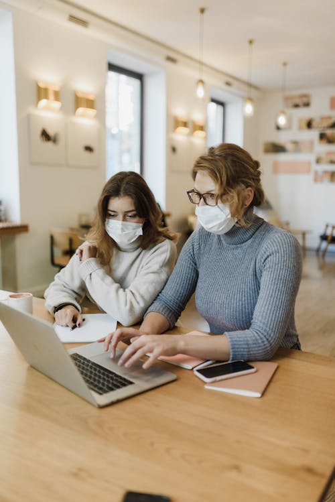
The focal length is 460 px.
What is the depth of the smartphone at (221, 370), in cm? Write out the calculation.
Opposite edges: (196, 376), (252, 365)
Real size across the line of sight: about 14.7 cm
Apparent size = sqrt((252 - 196)^2 + (376 - 365)^2) = 57 px
Depth = focal length * real size / apparent size = 460 * 14.7 / 57 = 118.6 cm
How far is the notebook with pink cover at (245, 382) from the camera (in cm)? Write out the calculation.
Opposite edges: (215, 390), (277, 363)
Real size across the line of sight: about 16.6 cm
Apparent size = sqrt((277 - 215)^2 + (390 - 363)^2) = 68 px
Depth = focal length * real size / apparent size = 460 * 16.6 / 68 = 112.3 cm
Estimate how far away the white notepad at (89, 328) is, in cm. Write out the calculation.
Opposite edges: (55, 331), (117, 325)
Real size across the line of sight: about 20.9 cm
Apparent size = sqrt((117 - 55)^2 + (331 - 325)^2) = 62 px
Depth = focal length * real size / apparent size = 460 * 20.9 / 62 = 155.1 cm
